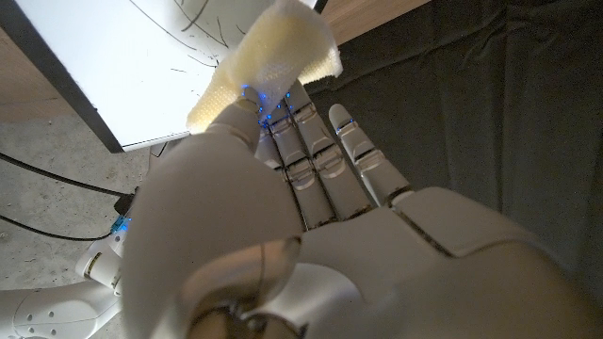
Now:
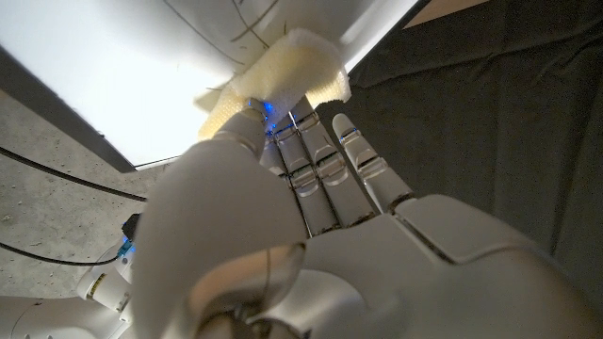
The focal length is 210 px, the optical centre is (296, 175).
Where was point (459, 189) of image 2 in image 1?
[420, 170]
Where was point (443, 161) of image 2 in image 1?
[404, 146]
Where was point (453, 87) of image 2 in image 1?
[403, 79]
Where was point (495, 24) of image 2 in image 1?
[425, 25]
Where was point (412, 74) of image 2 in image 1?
[369, 73]
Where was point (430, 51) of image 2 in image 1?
[380, 51]
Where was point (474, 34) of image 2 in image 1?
[411, 34]
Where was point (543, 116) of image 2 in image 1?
[472, 95]
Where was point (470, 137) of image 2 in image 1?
[422, 122]
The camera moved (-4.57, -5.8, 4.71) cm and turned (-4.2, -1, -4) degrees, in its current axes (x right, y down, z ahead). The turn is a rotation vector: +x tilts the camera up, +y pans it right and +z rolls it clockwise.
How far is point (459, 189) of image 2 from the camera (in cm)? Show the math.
In image 1: (420, 170)
Lens distortion: small
With the camera's turn undone = (420, 170) rotated by (4.2, 1, 4) degrees = (426, 163)
Disparity in x = 426 − 459 = -33 px
Pixels from centre = 426 − 296 = 130 px
Depth = (focal length × move right − pixels from centre × move ahead) ÷ disparity = (210 × (-4.57) − 130 × 4.71) ÷ (-33) = (-959.7 − 612.3) ÷ (-33) = -1572 ÷ (-33) = 47.6 cm
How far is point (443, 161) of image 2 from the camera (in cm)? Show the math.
In image 1: (404, 146)
Lens distortion: small
With the camera's turn undone = (404, 146) rotated by (4.2, 1, 4) degrees = (412, 138)
Disparity in x = 412 − 443 = -31 px
Pixels from centre = 412 − 296 = 116 px
Depth = (focal length × move right − pixels from centre × move ahead) ÷ disparity = (210 × (-4.57) − 116 × 4.71) ÷ (-31) = (-959.7 − 546.36) ÷ (-31) = -1506.06 ÷ (-31) = 48.6 cm
